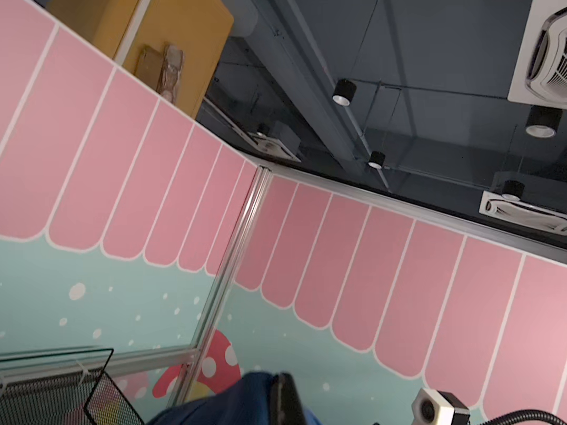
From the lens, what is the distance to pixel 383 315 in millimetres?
804

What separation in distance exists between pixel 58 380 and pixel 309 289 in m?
0.54

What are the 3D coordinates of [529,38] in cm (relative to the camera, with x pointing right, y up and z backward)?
(119.9, 80.3, -175.5)

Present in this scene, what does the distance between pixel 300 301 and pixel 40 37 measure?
0.72 meters

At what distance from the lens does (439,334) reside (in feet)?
2.47

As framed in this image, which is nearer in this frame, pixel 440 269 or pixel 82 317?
pixel 82 317

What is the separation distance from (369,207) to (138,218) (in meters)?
0.53

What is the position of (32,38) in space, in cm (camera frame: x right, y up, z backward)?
(-35.2, 22.9, -46.7)

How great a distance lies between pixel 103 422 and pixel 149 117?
0.55 metres

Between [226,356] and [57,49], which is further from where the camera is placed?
[226,356]

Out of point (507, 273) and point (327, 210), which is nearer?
point (507, 273)

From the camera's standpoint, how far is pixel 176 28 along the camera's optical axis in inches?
77.51

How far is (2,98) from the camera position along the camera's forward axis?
0.46 metres

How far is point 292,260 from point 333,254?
10.9 centimetres

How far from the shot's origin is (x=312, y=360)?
852 millimetres

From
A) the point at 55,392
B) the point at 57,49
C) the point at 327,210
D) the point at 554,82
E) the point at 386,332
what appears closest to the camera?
the point at 57,49

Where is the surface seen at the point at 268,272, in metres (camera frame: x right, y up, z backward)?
(-0.042, -0.148, -0.950)

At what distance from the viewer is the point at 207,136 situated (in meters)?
0.81

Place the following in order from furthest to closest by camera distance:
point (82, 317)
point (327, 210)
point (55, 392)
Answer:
point (327, 210)
point (82, 317)
point (55, 392)

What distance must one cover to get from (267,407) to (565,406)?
0.80 metres

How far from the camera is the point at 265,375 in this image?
0.305 ft

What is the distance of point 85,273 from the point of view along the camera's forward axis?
648 millimetres

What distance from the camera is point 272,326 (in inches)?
35.89
